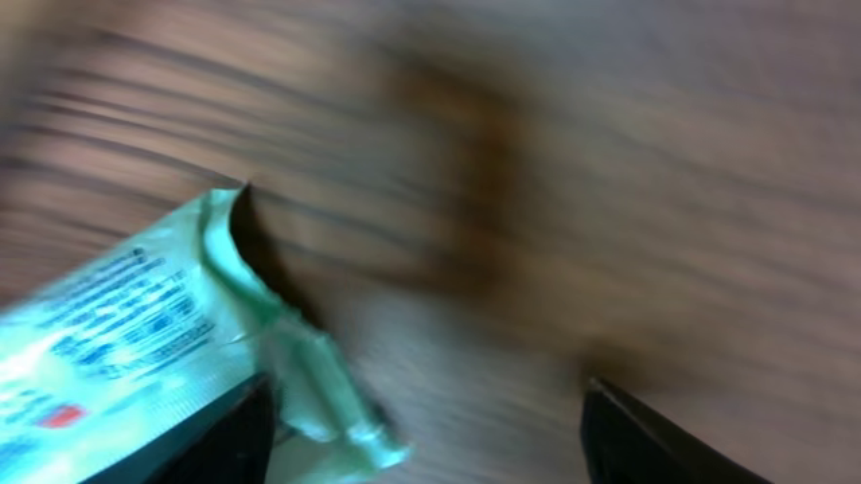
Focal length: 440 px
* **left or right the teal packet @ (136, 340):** Left.
